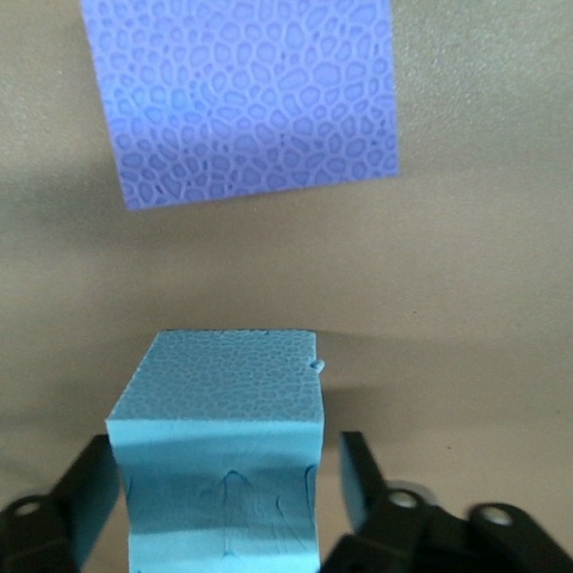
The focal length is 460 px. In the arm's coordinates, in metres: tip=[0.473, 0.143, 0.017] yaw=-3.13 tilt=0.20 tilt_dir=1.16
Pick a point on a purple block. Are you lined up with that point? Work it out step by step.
Purple block: at (247, 96)
Spot straight below the gripper: (230, 456)
Error right in the image ≈ 0.009 m
Error up in the image ≈ 0.118 m
Image right, in the arm's axes = (cos(yaw), sin(yaw)) = (cos(-3.13), sin(-3.13)) = (-1.000, -0.012)
Image up, in the arm's axes = (-sin(yaw), cos(yaw)) = (0.012, -1.000)
Move = error right * image right + error up * image up = 0.009 * (-1.000, -0.012) + 0.118 * (0.012, -1.000) = (-0.008, -0.118) m
New position = tip + move = (0.473, 0.143) + (-0.008, -0.118) = (0.465, 0.025) m
Distance to move = sqrt((-0.008)^2 + (-0.118)^2) = 0.118 m
Lined up (within 0.02 m)? 0.118 >= 0.02, so no
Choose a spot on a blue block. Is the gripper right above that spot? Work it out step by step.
Blue block: at (216, 466)
Spot straight below the gripper: (230, 456)
Error right in the image ≈ 0.002 m
Error up in the image ≈ 0.026 m (measured in the arm's xy plane; from this camera angle, the point appears below the landing spot)
Image right, in the arm's axes = (cos(yaw), sin(yaw)) = (cos(-3.13), sin(-3.13)) = (-1.000, -0.012)
Image up, in the arm's axes = (-sin(yaw), cos(yaw)) = (0.012, -1.000)
Move = error right * image right + error up * image up = 0.002 * (-1.000, -0.012) + 0.026 * (0.012, -1.000) = (-0.002, -0.026) m
New position = tip + move = (0.473, 0.143) + (-0.002, -0.026) = (0.471, 0.117) m
Distance to move = sqrt((-0.002)^2 + (-0.026)^2) = 0.026 m
Lined up (within 0.02 m)? 0.026 >= 0.02, so no
